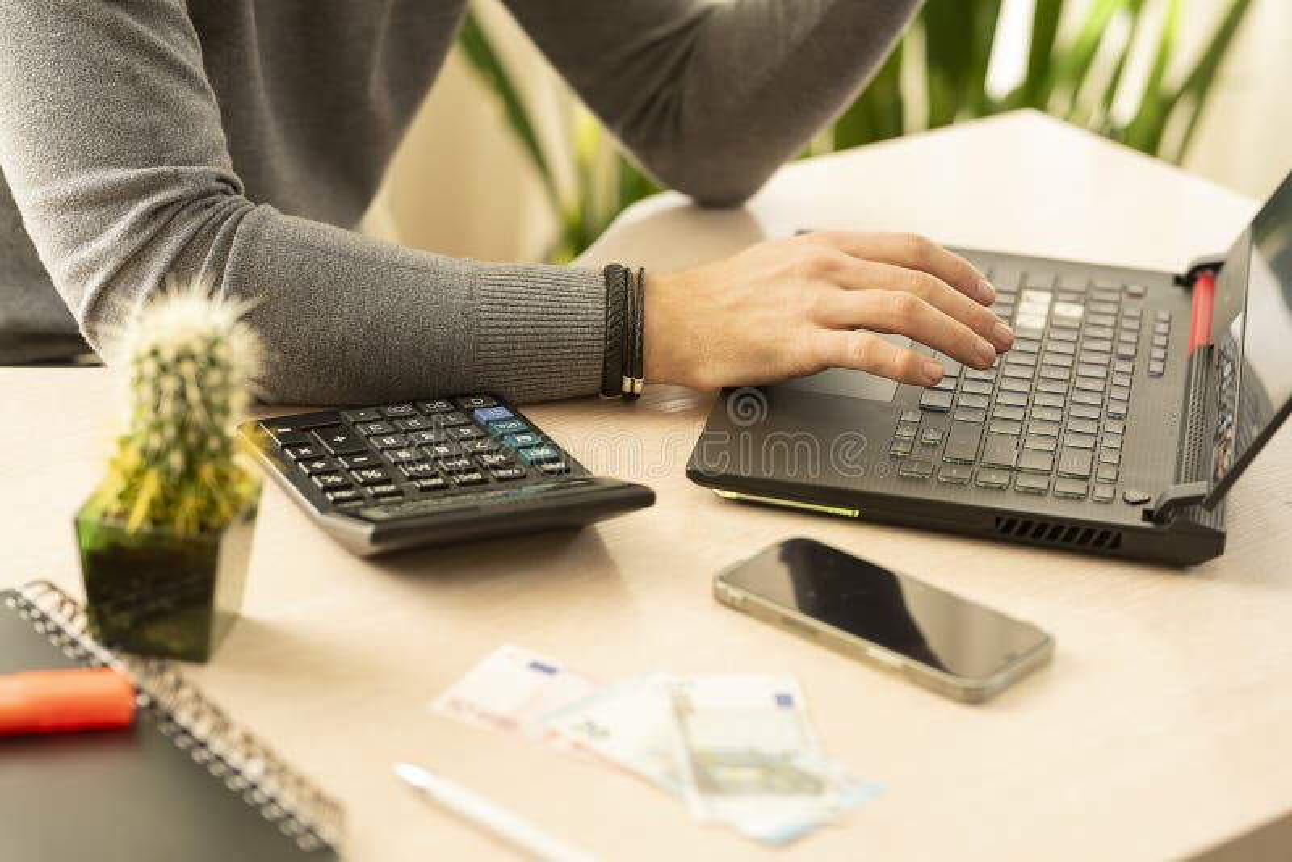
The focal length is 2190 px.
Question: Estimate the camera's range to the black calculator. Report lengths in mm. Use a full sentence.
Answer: From the look of it, the black calculator is 1037 mm from the camera.

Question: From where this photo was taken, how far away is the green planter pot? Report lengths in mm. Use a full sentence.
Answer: The scene depth at the green planter pot is 913 mm.

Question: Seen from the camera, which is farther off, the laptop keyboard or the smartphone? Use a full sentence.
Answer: Between the laptop keyboard and the smartphone, the one lying at greater depth is the laptop keyboard.

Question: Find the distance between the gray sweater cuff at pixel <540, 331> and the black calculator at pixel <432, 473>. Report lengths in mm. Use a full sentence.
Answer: The segment joining the gray sweater cuff at pixel <540, 331> and the black calculator at pixel <432, 473> has a length of 137 mm.

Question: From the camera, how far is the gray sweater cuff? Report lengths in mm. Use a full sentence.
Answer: Looking through the camera, the gray sweater cuff is about 1144 mm away.

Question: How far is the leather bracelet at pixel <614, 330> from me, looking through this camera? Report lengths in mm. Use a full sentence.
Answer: The leather bracelet at pixel <614, 330> has a depth from the camera of 1160 mm.

